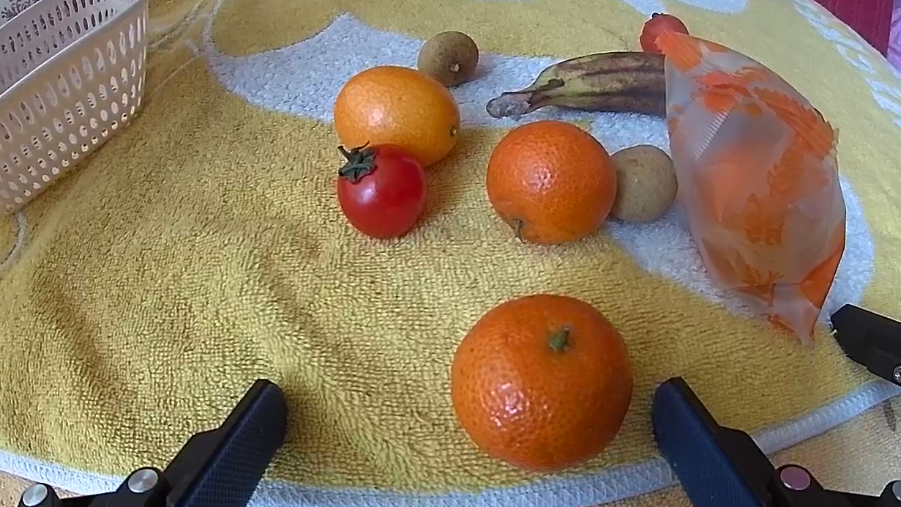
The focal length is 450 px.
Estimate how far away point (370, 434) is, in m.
0.103
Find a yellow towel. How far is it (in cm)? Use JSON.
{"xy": [141, 291], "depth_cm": 12.5}
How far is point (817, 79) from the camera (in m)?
0.228
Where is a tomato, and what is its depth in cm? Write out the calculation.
Position in the image: (380, 190)
Opposite edges: (382, 146), (382, 239)
Size in pixels = 239 - 146 = 93 px
Real size ≈ 2.8 cm
Depth = focal length × real size / size in pixels = 450 × 2.8 / 93 = 13.5 cm
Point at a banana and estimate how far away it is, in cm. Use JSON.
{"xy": [588, 86], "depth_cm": 17.0}
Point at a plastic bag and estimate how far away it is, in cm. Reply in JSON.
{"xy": [755, 190], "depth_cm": 8.9}
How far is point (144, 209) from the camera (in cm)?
15.2
